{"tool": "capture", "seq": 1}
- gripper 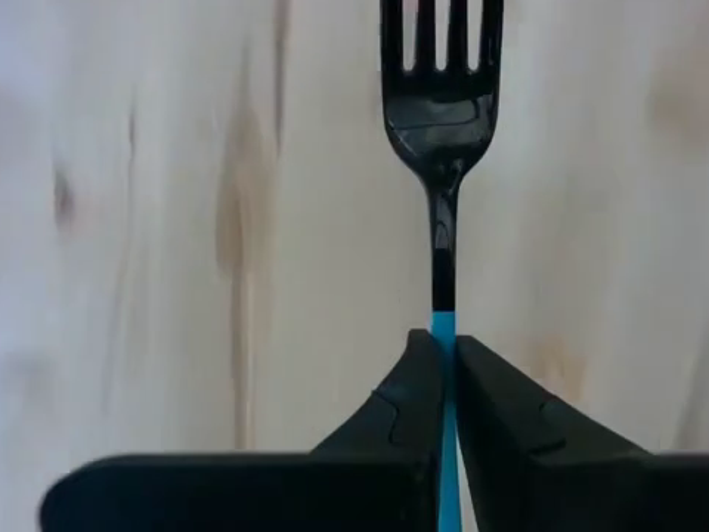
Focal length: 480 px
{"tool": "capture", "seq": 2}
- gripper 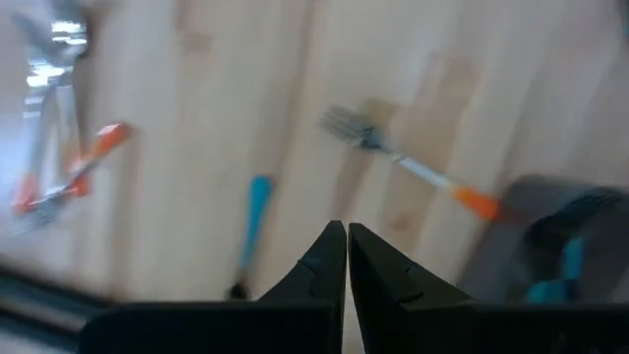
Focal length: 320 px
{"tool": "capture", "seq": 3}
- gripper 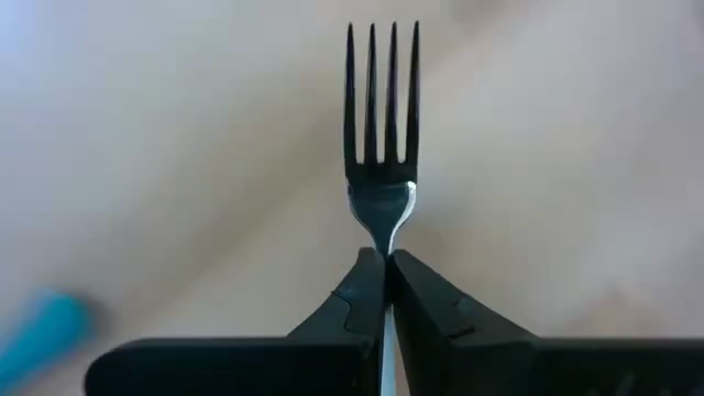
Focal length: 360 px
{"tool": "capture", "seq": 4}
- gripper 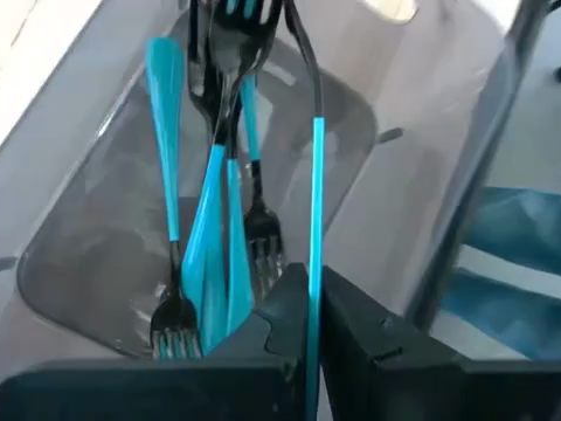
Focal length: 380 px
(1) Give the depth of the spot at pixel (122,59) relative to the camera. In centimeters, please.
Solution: 18 cm.
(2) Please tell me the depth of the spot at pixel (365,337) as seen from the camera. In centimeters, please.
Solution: 6 cm.
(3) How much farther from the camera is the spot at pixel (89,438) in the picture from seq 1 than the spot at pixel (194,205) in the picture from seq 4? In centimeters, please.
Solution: 3 cm.
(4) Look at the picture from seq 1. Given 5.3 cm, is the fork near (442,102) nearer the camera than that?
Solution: No.
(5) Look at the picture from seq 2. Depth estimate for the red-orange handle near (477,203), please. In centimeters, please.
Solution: 28 cm.
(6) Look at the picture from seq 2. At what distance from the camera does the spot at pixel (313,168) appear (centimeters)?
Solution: 29 cm.
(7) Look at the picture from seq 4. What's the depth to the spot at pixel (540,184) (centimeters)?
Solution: 128 cm.
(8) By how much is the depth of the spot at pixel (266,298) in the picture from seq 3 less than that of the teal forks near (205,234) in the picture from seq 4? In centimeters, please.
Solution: 5 cm.
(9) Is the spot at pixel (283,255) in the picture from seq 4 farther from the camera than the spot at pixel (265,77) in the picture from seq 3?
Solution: Yes.
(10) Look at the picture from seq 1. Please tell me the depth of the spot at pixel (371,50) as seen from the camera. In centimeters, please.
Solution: 17 cm.
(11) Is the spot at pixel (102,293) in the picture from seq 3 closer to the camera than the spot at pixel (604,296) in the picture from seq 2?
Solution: Yes.
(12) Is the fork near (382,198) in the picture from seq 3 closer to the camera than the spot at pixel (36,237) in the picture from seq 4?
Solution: Yes.
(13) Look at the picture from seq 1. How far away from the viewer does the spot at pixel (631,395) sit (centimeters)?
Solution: 19 cm.
